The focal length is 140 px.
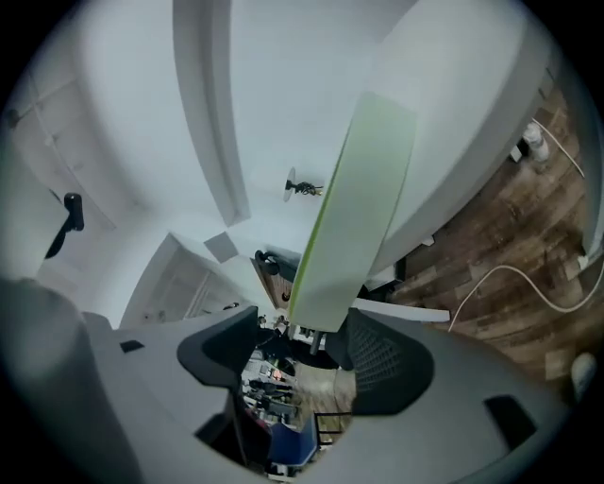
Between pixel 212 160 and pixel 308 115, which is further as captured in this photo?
pixel 212 160

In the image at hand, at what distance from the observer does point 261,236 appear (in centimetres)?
107.1

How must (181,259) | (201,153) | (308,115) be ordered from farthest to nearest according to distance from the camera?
(181,259) > (201,153) > (308,115)

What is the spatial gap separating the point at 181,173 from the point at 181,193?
281 millimetres

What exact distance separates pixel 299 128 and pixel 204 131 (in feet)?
1.484

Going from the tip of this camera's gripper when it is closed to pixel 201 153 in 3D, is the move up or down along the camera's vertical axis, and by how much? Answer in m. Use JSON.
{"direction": "up", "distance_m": 0.523}

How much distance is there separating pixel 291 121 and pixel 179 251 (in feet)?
5.015

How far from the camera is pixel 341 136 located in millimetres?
515

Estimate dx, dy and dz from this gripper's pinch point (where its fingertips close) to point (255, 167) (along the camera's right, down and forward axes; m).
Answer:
(-0.273, -0.487, 0.673)

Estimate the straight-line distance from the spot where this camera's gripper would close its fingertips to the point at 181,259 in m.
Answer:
1.709

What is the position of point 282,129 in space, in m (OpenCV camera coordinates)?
(-0.089, -0.513, 0.558)

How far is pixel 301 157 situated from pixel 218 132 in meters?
0.445

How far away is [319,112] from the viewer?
18.07 inches

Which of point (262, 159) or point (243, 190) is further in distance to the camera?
point (243, 190)

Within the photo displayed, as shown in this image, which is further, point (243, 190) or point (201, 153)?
point (243, 190)

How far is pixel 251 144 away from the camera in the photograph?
66.0 centimetres

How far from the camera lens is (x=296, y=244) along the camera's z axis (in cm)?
103.2

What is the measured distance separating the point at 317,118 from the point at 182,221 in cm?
143.4

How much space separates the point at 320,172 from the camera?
2.251ft

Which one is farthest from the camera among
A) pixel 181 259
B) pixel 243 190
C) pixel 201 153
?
pixel 181 259

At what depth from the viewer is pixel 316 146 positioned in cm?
58.5

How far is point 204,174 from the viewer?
2.413ft

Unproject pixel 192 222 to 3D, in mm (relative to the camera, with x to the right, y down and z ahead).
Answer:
(-1025, -163, 1133)

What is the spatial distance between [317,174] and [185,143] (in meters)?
0.771

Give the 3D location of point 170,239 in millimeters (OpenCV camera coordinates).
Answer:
(-1312, -5, 1122)

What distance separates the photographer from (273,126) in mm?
556
